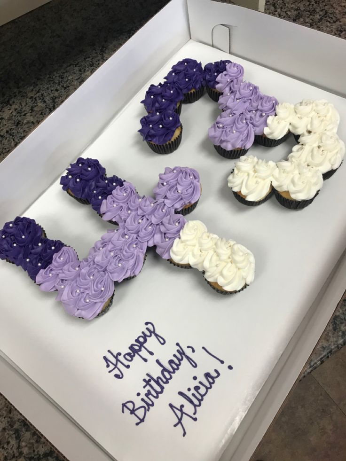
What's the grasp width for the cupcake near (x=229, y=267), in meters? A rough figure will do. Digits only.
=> 0.07
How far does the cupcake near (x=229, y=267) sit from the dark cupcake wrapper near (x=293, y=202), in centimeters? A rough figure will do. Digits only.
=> 14
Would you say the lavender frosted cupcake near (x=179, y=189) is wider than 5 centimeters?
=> Yes.
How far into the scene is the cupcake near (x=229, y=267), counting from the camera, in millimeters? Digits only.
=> 706
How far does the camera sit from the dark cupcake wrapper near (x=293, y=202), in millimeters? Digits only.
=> 762
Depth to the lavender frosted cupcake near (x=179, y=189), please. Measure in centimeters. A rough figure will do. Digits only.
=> 77
